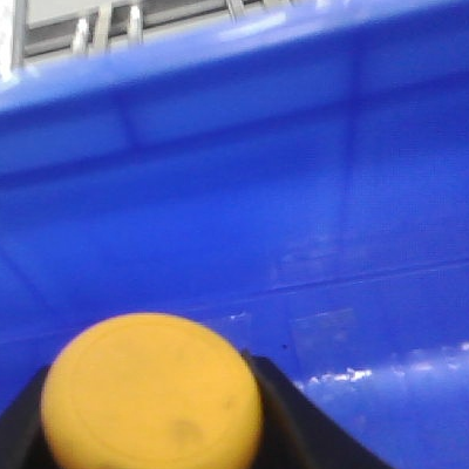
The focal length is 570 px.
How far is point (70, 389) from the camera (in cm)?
9.0
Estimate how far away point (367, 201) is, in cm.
21.3
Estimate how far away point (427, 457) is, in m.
0.234
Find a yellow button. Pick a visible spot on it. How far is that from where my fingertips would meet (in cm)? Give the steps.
Where the fingertips would meet: pixel (154, 403), depth ≈ 11.7 cm
Yellow button: pixel (153, 401), depth ≈ 9.0 cm
Forward = object depth - fingertip depth = 9.0 - 11.7 = -2.7 cm
Right of the fingertips ≈ 0.0 cm
Down from the fingertips ≈ -0.8 cm
Straight-line distance = √(forward² + right² + down²) = √((-2.7)² + 0.0² + (-0.8)²) = 2.8 cm
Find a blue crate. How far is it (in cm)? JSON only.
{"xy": [293, 178], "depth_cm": 20.0}
